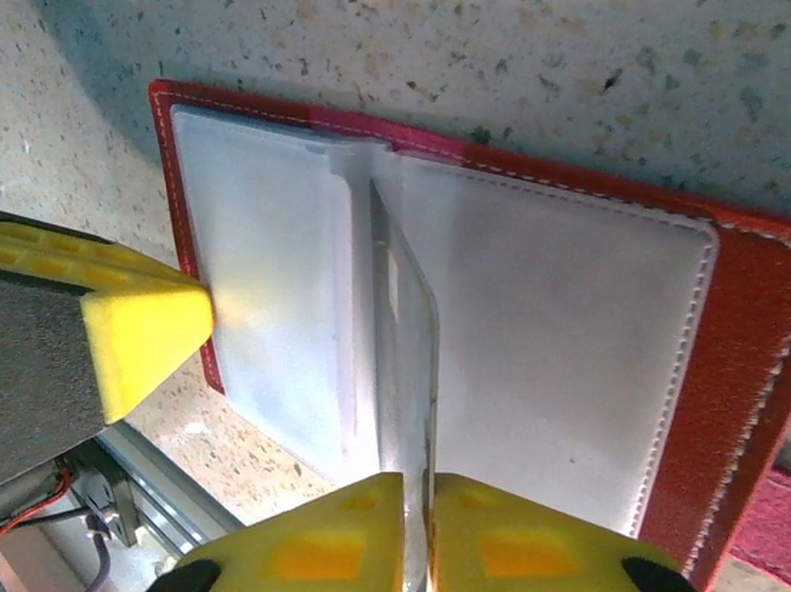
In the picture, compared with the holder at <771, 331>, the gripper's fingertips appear lower.
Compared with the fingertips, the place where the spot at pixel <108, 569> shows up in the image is lower.
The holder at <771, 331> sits 0.06 m from the gripper's fingertips.
